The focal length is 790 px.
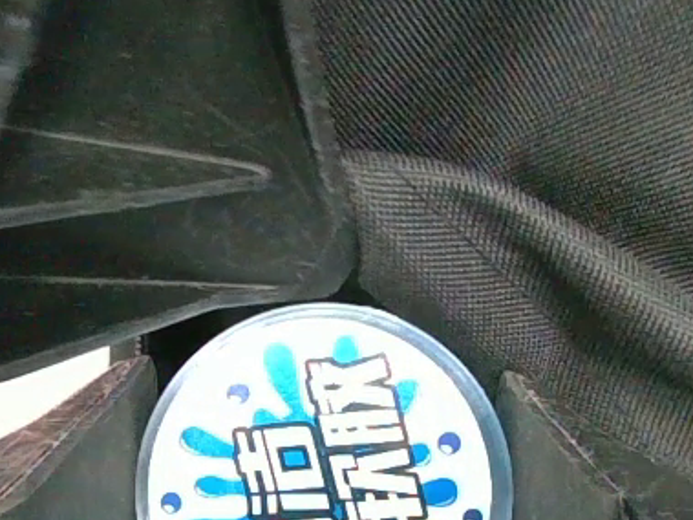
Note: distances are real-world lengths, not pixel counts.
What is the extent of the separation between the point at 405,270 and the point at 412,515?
46 millimetres

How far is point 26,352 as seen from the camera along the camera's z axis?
95 mm

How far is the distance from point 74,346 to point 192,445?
36 millimetres

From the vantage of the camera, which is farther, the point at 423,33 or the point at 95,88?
the point at 423,33

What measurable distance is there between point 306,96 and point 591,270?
0.244 feet

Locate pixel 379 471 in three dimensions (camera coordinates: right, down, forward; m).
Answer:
(0.005, 0.036, 0.132)

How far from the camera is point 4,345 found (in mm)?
93

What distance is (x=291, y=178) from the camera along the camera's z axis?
0.369ft

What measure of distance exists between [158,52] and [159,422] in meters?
0.07

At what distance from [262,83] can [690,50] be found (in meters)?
0.09

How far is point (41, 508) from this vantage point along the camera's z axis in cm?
8.8

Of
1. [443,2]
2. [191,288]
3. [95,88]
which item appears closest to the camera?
[95,88]

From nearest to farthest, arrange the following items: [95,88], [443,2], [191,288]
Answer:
1. [95,88]
2. [191,288]
3. [443,2]

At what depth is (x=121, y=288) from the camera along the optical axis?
10.8 centimetres

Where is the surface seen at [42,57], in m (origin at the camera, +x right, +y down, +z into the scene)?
(-0.029, -0.019, 0.076)

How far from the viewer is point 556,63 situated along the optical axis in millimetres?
150

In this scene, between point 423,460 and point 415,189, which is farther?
point 415,189

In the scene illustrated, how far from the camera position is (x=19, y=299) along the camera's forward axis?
0.315 feet

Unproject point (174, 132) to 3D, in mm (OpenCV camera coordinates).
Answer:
(-20, -15, 92)

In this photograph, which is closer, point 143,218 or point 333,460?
point 143,218

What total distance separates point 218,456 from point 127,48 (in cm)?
7.4

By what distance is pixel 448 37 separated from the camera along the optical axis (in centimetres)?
14.6

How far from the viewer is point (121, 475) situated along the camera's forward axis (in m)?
0.12
